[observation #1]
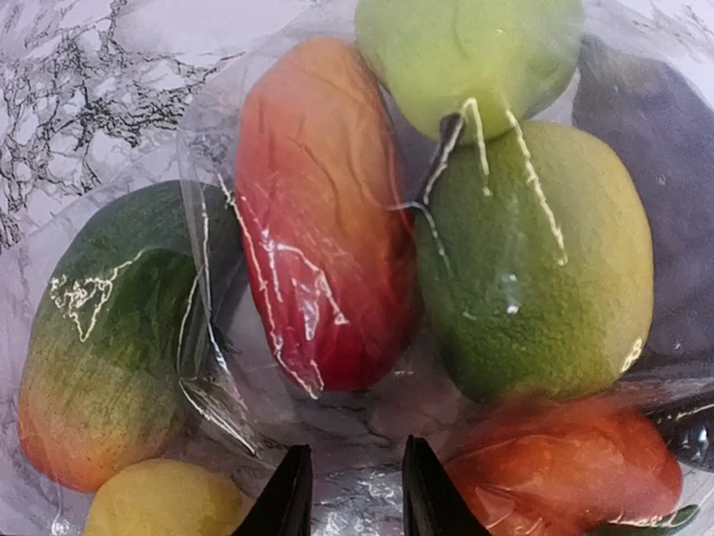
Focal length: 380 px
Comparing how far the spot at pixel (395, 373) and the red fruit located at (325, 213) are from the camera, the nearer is the red fruit located at (325, 213).
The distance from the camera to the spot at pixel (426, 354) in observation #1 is 129 mm.
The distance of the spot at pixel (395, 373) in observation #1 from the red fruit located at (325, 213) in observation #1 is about 66 mm.
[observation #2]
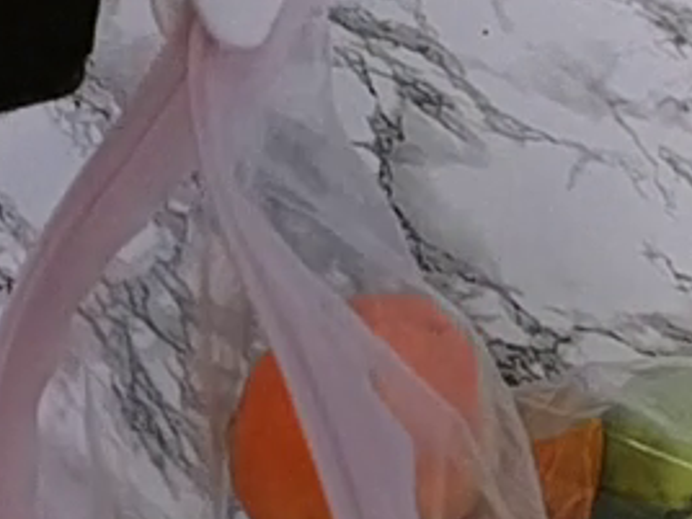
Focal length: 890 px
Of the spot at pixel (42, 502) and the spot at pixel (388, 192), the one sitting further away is the spot at pixel (388, 192).
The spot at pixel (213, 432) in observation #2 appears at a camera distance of 310 mm.
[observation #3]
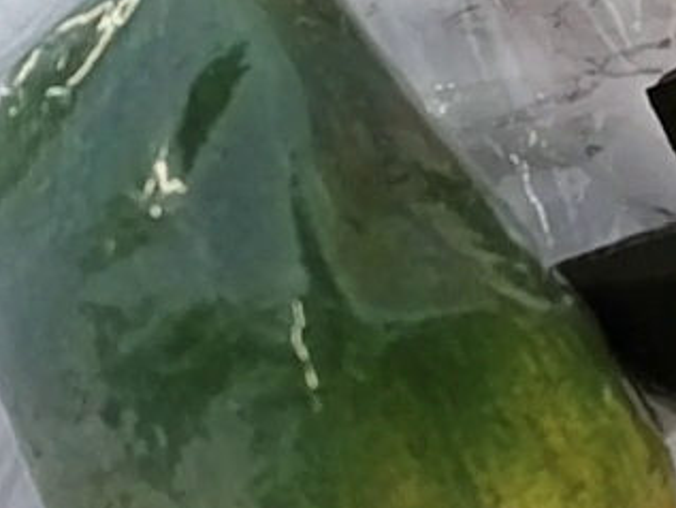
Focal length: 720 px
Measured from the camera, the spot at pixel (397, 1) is 114 mm away.
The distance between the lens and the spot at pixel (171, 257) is 65 mm.
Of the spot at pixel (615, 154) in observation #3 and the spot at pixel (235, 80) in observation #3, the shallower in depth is the spot at pixel (235, 80) in observation #3.
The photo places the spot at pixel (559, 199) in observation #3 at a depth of 111 mm.
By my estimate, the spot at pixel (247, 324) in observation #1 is 137 mm from the camera.
